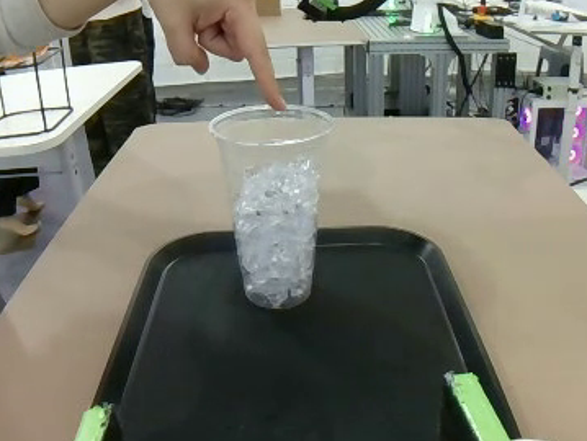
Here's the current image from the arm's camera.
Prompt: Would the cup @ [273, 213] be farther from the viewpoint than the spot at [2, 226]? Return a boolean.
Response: False

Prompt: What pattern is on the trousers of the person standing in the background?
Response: A camouflage pattern

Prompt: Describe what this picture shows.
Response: A hand reaches down to touch the rim of a clear plastic cup filled with clear, ice-like pieces, which stands on a black tray on a tan table in a workshop-like room.

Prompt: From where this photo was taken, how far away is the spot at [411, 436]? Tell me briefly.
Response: Around 35cm.

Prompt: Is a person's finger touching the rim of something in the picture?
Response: Yes, a fingertip is resting on the rim of a clear cup.

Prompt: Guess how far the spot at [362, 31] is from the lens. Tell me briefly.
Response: About 245cm.

